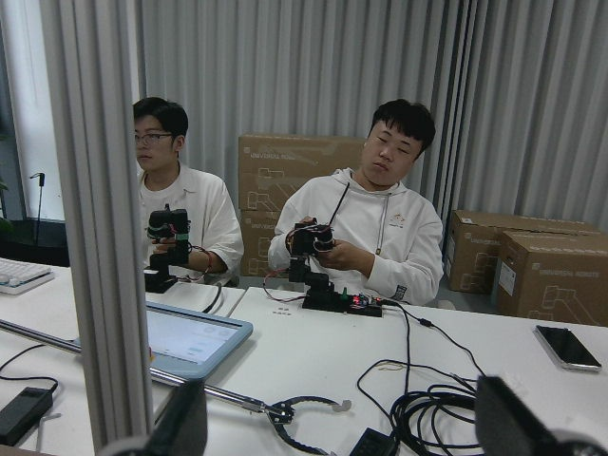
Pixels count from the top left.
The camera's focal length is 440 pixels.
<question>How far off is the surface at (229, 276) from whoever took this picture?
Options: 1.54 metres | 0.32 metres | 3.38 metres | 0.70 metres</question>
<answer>1.54 metres</answer>
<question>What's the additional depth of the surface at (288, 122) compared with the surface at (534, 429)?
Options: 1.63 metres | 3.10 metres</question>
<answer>3.10 metres</answer>
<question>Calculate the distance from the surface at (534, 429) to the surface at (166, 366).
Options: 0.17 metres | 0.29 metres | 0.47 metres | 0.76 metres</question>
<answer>0.76 metres</answer>
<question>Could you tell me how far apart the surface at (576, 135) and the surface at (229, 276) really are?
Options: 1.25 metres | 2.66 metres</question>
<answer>2.66 metres</answer>
